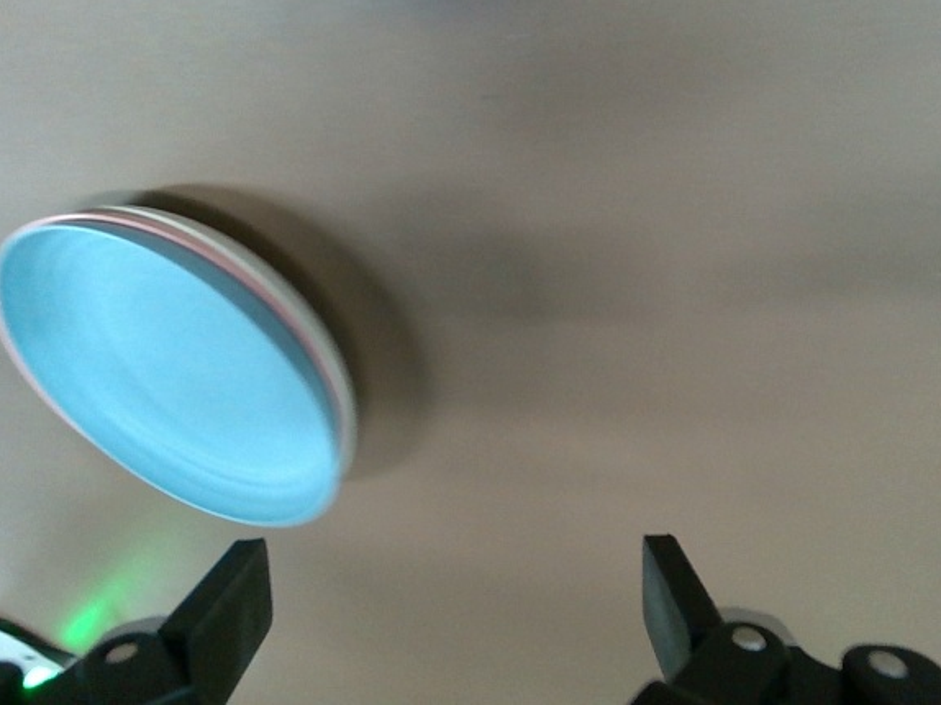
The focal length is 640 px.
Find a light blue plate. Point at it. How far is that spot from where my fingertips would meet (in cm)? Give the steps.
Where the fingertips would meet: at (459, 545), depth ~ 16.4 cm
Light blue plate: at (166, 361), depth ~ 34.9 cm
Ahead = object depth - fingertip depth = 34.9 - 16.4 = 18.5 cm
Right of the fingertips ~ -17.4 cm
Down from the fingertips ~ -3.4 cm
Total distance = sqrt(ahead**2 + right**2 + down**2) = sqrt(18.5**2 + (-17.4)**2 + (-3.4)**2) = 25.6 cm
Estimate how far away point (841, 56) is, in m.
0.193
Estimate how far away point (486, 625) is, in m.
0.431
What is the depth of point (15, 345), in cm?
33.7
